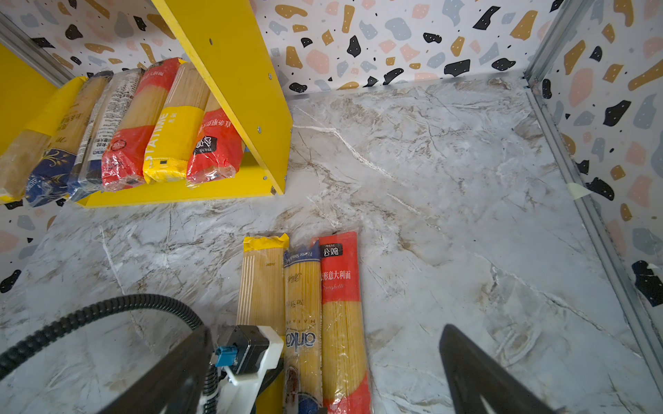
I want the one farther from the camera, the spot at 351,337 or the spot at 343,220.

Depth comparison of the spot at 351,337 and the spot at 343,220: the farther is the spot at 343,220.

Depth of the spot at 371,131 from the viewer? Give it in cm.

The distance from the camera to the spot at 371,131 is 52 centimetres.

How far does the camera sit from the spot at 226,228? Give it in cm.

Judging by eye, the spot at 226,228 is 48 centimetres from the camera.

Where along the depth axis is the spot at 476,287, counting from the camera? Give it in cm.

Seen from the camera, the spot at 476,287 lies at a depth of 35 centimetres.

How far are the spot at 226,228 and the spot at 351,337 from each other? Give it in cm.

The segment joining the spot at 226,228 and the spot at 351,337 has a length of 31 centimetres.

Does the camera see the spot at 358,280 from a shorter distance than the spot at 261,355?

No

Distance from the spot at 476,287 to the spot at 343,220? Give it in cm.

The actual distance between the spot at 343,220 and the spot at 476,287 is close to 23 centimetres.

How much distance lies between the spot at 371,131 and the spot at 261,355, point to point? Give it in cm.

The spot at 371,131 and the spot at 261,355 are 45 centimetres apart.

